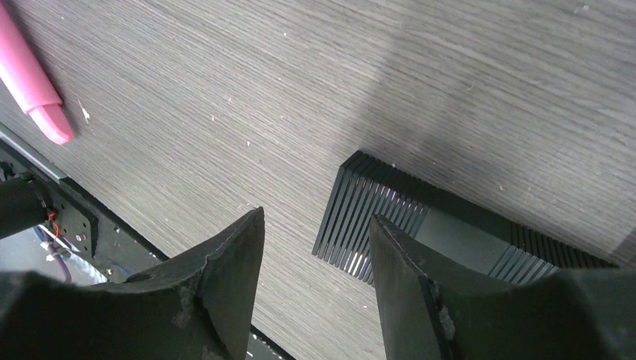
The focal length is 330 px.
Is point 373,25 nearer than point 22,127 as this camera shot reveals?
Yes

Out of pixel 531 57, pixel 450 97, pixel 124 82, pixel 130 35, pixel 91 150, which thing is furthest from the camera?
pixel 91 150

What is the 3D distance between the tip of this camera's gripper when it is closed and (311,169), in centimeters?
6.9

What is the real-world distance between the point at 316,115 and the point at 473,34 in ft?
0.30

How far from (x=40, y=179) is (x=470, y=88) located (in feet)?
1.54

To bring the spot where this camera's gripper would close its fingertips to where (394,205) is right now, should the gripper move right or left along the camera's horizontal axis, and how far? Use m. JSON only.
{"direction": "right", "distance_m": 0.041}

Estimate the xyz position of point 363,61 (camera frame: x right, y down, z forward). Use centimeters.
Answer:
(2.3, -6.4, 17.4)

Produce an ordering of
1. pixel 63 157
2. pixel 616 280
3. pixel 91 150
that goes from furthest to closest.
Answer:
pixel 63 157
pixel 91 150
pixel 616 280

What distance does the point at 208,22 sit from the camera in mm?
210

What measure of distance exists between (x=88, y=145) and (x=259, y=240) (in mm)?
291

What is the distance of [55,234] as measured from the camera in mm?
413

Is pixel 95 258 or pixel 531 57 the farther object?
pixel 95 258

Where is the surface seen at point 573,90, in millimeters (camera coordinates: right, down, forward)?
(109, -39, 138)

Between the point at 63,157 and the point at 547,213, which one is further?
the point at 63,157

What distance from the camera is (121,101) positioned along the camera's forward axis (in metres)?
0.28

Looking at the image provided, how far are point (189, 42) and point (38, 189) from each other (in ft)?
1.00

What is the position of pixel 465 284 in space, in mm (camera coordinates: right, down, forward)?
(30, 21, 66)

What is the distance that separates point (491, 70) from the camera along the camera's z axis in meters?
0.15

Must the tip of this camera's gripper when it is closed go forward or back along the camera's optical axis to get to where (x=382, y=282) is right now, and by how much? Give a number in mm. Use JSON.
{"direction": "back", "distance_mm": 35}

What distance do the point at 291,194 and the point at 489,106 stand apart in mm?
134

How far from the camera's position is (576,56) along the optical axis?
13.4cm

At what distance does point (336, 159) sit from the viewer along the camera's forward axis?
0.20 metres

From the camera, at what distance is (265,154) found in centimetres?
22.7

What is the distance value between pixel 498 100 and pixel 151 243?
336mm

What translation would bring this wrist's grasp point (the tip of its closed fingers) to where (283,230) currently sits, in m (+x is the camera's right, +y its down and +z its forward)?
(-0.024, 0.020, 0.095)

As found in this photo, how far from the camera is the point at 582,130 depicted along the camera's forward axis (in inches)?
5.57

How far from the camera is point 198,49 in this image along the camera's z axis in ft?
0.73
